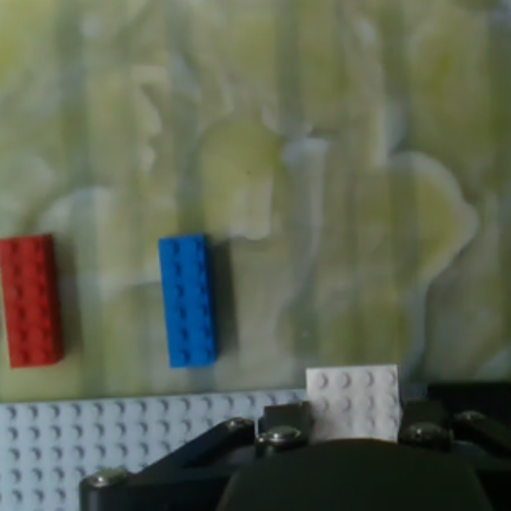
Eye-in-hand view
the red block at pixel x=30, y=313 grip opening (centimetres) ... 2
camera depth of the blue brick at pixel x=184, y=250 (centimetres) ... 27
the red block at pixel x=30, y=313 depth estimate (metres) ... 0.27
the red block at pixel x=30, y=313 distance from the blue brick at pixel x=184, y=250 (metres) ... 0.06
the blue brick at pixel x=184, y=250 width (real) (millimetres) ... 16
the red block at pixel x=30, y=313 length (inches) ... 2
